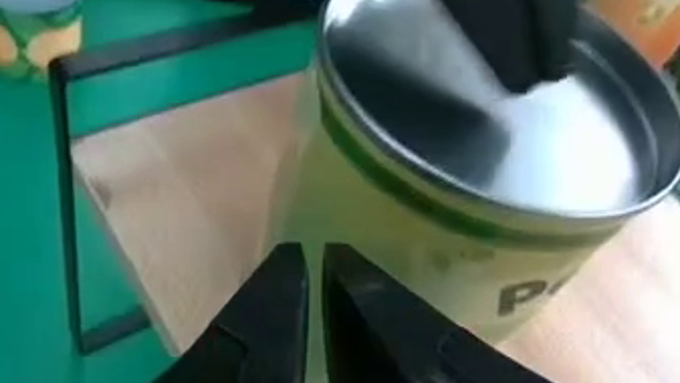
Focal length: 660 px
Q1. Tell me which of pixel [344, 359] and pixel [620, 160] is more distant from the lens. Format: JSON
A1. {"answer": "pixel [620, 160]"}

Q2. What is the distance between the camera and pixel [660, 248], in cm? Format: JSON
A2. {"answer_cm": 25.0}

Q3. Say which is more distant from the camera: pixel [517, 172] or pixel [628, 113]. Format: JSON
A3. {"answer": "pixel [628, 113]"}

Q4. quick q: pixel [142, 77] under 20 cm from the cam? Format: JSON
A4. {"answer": false}

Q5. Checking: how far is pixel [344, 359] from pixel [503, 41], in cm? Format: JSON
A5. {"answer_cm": 5.6}

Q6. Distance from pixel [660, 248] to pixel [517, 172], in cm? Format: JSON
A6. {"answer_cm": 16.6}

